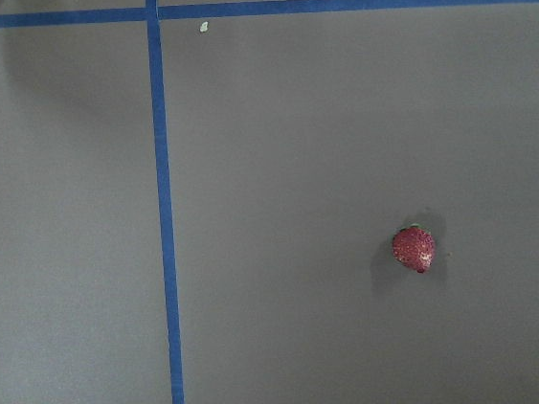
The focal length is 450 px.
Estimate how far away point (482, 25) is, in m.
0.331
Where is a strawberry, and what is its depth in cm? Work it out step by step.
Pixel: (413, 241)
Endpoints: (396, 234), (432, 260)
Size in the image = sqrt((432 - 396)**2 + (260 - 234)**2) = 44 px
Actual size ~ 3.1 cm
Distance from the camera = focal length * actual size / size in the image = 450 * 3.1 / 44 = 31.7 cm
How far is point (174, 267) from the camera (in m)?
0.358
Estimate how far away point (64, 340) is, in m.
0.367
